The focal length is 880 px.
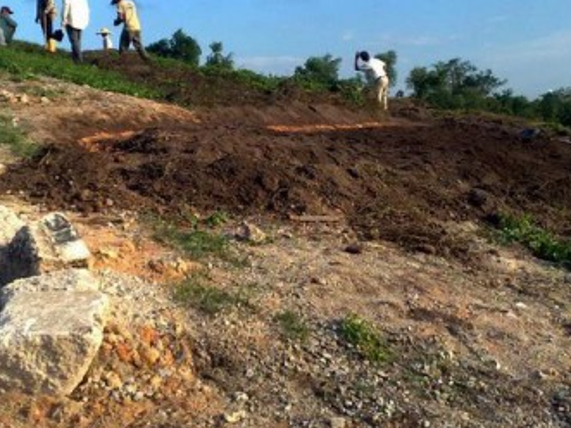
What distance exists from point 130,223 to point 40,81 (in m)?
5.92

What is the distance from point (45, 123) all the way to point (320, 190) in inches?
144

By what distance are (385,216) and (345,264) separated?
148 cm

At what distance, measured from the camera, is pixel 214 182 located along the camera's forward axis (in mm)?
7311

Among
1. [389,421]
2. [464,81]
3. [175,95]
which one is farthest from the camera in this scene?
[464,81]

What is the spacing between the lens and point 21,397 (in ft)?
13.4

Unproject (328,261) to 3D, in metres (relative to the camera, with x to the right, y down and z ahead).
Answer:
(0.28, 0.31, 5.95)

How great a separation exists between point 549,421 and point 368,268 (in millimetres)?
1834

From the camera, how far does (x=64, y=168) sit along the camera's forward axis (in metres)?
7.46

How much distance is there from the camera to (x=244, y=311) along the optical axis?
495 cm

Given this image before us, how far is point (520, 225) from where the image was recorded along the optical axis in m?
7.79

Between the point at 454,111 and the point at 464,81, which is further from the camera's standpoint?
the point at 464,81

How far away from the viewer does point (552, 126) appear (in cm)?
1730

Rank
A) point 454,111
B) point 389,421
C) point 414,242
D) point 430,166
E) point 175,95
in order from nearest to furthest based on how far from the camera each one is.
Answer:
1. point 389,421
2. point 414,242
3. point 430,166
4. point 175,95
5. point 454,111

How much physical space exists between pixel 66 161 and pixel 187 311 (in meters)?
3.25

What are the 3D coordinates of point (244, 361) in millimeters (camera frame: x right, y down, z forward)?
(-214, 749, 4533)

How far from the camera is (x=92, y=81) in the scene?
12.5 meters

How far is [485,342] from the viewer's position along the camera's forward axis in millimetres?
5005

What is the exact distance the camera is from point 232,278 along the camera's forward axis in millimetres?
5406

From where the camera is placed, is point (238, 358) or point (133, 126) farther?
point (133, 126)

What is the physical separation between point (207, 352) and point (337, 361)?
0.67m

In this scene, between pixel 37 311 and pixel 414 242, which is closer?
pixel 37 311

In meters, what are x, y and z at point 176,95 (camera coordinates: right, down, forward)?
(-1.76, -1.91, 14.05)
